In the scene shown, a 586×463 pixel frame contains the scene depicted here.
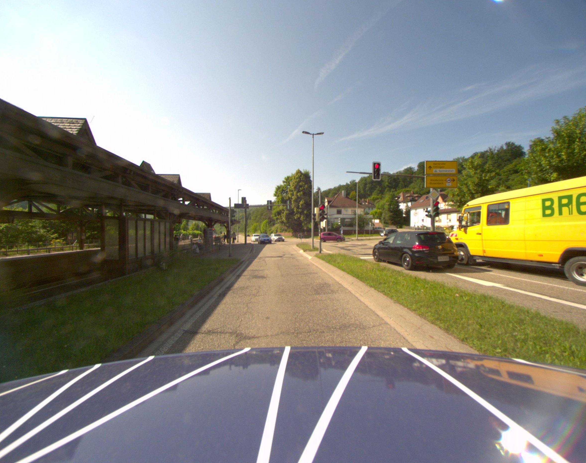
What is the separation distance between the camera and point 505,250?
7.59 metres

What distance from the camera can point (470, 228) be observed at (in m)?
9.22

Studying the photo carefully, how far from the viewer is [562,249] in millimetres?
6121

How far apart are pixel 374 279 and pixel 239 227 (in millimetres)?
34938

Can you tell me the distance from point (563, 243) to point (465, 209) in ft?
10.9

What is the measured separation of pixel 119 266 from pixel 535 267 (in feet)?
44.6

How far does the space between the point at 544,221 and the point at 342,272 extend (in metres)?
5.79

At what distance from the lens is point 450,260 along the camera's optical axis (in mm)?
7713

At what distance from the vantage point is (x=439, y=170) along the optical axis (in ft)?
53.7

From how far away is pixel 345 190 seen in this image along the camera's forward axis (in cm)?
6588

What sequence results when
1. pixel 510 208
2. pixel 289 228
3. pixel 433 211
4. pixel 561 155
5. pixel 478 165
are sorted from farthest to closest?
1. pixel 289 228
2. pixel 433 211
3. pixel 478 165
4. pixel 561 155
5. pixel 510 208

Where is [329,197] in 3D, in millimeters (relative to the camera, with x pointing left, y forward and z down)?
(-10696, 66283, -9778)

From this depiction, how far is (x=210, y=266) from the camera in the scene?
1068 centimetres

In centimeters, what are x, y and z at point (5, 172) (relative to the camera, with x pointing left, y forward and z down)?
(530, 408, -108)

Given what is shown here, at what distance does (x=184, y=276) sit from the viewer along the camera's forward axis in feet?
26.8

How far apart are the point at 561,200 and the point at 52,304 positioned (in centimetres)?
1434

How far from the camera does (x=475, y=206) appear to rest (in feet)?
29.0

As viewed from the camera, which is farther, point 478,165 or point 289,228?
point 289,228

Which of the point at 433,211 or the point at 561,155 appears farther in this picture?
the point at 433,211

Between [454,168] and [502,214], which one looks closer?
[502,214]

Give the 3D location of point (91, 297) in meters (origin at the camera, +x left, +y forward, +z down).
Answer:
(4.77, 5.27, 1.58)

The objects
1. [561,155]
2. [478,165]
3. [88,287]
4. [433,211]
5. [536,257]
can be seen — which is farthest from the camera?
[433,211]

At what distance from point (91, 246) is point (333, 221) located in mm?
46930
